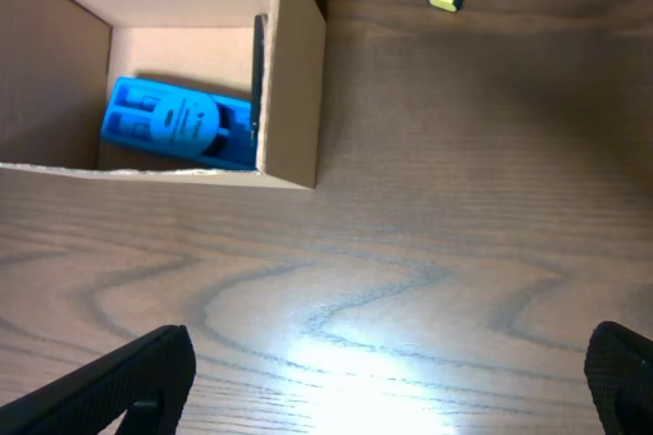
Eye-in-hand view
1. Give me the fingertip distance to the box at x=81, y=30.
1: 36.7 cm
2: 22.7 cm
1: 36.7 cm
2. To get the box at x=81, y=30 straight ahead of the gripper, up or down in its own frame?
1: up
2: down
1: up
